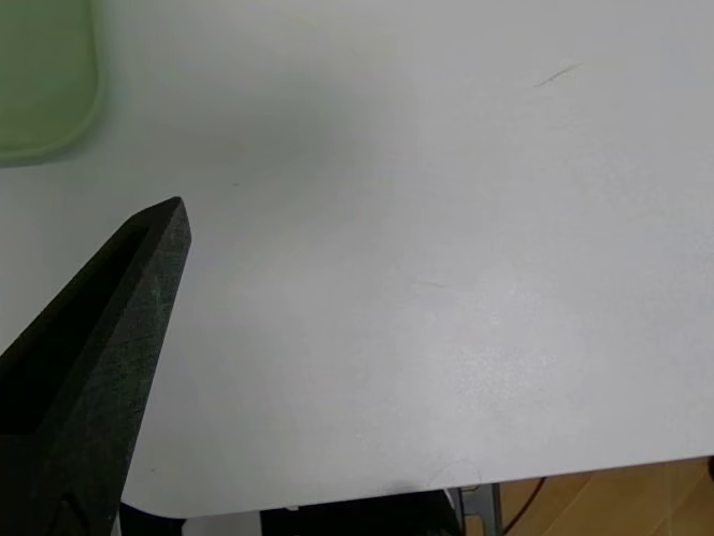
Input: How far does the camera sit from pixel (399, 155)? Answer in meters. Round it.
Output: About 0.32 meters.
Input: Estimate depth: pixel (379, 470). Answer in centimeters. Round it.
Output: 33 centimeters.
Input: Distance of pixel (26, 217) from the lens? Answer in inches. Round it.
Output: I'd estimate 12 inches.
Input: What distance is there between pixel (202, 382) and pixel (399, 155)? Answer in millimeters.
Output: approx 136 millimeters
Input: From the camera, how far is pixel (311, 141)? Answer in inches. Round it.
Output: Approximately 12 inches.
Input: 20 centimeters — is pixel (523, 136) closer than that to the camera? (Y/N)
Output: N.
